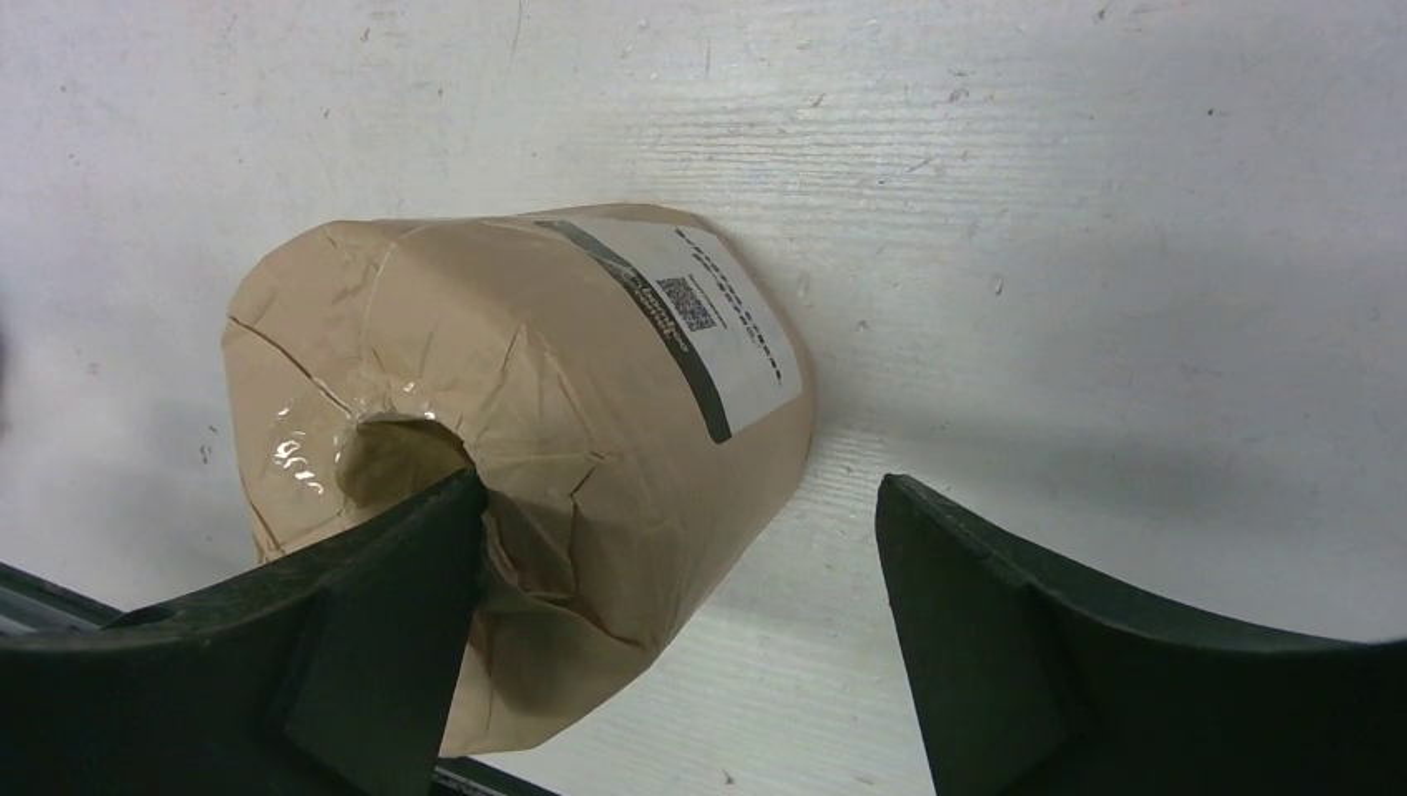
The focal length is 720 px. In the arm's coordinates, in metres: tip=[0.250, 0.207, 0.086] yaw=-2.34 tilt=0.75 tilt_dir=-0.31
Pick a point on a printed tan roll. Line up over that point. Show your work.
Printed tan roll: pixel (559, 349)
Where the gripper would land: (683, 485)
Offset right in the image ~ -0.013 m
Offset up in the image ~ 0.031 m
Image right, in the arm's axes = (cos(yaw), sin(yaw)) = (cos(-2.34), sin(-2.34)) = (-0.696, -0.718)
Image up, in the arm's axes = (-sin(yaw), cos(yaw)) = (0.718, -0.696)
Move = offset right * image right + offset up * image up = -0.013 * (-0.696, -0.718) + 0.031 * (0.718, -0.696) = (0.031, -0.012) m
Target = tip + move = (0.250, 0.207) + (0.031, -0.012) = (0.281, 0.195) m
Length of the move = sqrt(0.031**2 + (-0.012)**2) = 0.033 m
Lined up to begin with (within 0.02 m)? 0.033 >= 0.02, so no
